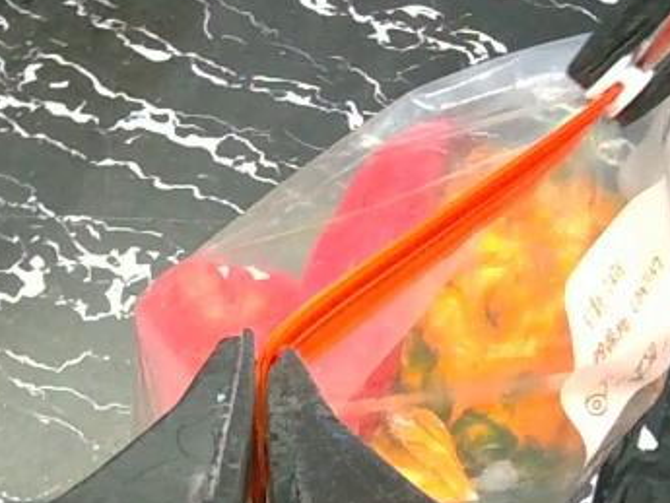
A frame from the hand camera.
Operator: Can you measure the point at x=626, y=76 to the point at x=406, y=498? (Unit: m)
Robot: approx. 0.169 m
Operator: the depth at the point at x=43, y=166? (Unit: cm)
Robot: approx. 48.4 cm
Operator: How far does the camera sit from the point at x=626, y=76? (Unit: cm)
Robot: approx. 22.2 cm
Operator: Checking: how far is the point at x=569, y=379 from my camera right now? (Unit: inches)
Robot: approx. 9.2 in
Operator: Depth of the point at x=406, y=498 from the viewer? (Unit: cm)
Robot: approx. 8.2 cm
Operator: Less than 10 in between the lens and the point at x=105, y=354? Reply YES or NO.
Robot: NO
